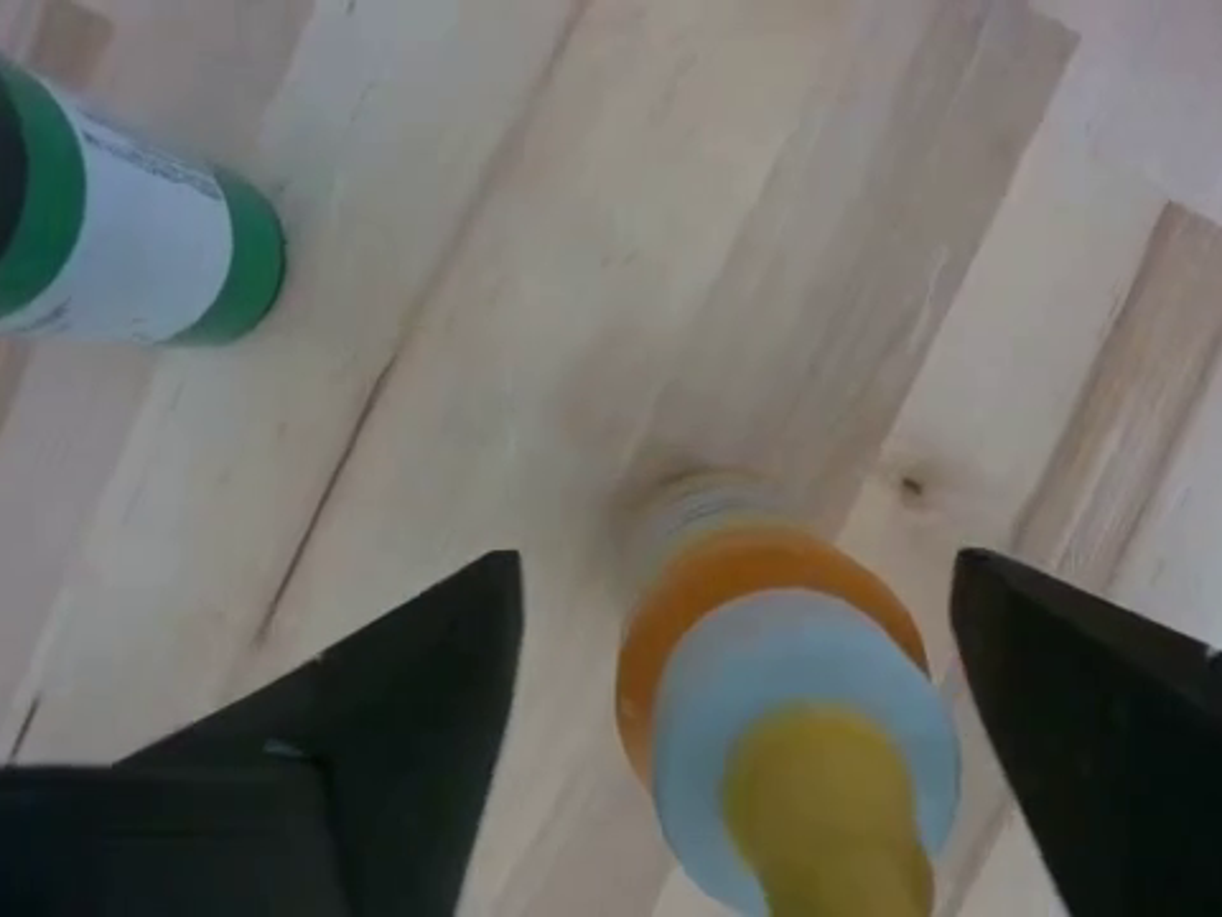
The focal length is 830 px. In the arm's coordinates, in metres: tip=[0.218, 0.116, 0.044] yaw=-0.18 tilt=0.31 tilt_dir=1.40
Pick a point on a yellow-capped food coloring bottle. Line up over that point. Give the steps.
Yellow-capped food coloring bottle: at (777, 727)
Where the gripper would land: (756, 597)
Offset right in the picture ≈ -0.002 m
Offset up in the picture ≈ -0.001 m
Picture right, in the arm's axes = (cos(yaw), sin(yaw)) = (cos(-0.18), sin(-0.18)) = (0.984, -0.179)
Picture up, in the arm's axes = (-sin(yaw), cos(yaw)) = (0.179, 0.984)
Move = offset right · picture right + offset up · picture up = -0.002 · (0.984, -0.179) + (-0.001) · (0.179, 0.984) = (-0.002, -0.001) m
New position = tip + move = (0.218, 0.116) + (-0.002, -0.001) = (0.216, 0.115) m
Length of the move = √((-0.002)² + (-0.001)²) = 0.002 m
Lined up to begin with (within 0.02 m)? 0.002 < 0.02, so yes
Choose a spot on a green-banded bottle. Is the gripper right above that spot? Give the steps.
Green-banded bottle: at (87, 227)
Where the gripper would land: (756, 597)
Offset right in the picture ≈ -0.081 m
Offset up in the picture ≈ 0.046 m
Picture right, in the arm's axes = (cos(yaw), sin(yaw)) = (cos(-0.18), sin(-0.18)) = (0.984, -0.179)
Picture up, in the arm's axes = (-sin(yaw), cos(yaw)) = (0.179, 0.984)
Move = offset right · picture right + offset up · picture up = -0.081 · (0.984, -0.179) + 0.046 · (0.179, 0.984) = (-0.071, 0.060) m
New position = tip + move = (0.218, 0.116) + (-0.071, 0.060) = (0.147, 0.176) m
Length of the move = √((-0.071)² + 0.060²) = 0.093 m
Lined up (within 0.02 m)? 0.093 ≥ 0.02, so no
